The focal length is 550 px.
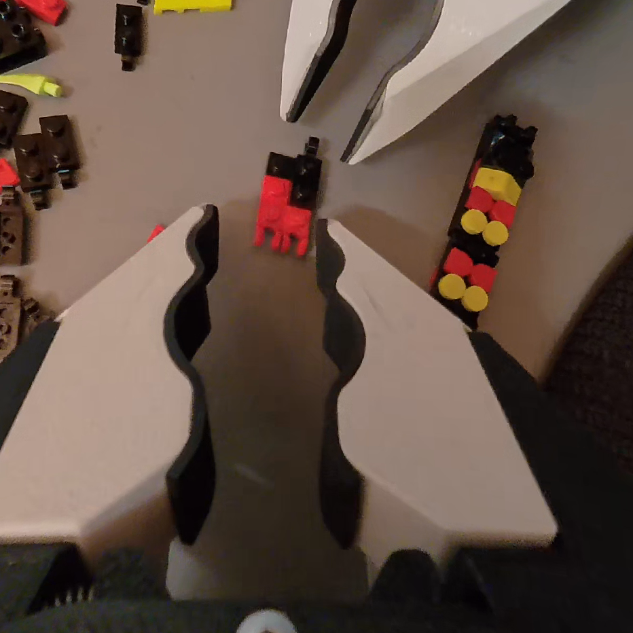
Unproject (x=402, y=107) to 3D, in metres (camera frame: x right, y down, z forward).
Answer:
(0.022, -0.055, 0.142)

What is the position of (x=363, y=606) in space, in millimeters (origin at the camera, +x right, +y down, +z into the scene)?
(4, 28, 56)

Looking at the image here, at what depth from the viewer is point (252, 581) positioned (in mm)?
147

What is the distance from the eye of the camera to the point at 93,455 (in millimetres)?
72

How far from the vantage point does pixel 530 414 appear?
83 millimetres

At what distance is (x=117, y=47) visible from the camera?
6.22 inches

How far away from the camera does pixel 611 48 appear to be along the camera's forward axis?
8.84 inches

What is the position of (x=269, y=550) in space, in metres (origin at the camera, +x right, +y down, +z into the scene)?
(-0.013, 0.061, 0.150)

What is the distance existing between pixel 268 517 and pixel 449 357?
3.30 inches

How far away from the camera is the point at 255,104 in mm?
172

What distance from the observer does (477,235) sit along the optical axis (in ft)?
0.59

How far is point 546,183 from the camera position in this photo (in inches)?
7.94

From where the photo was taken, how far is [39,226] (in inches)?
5.70
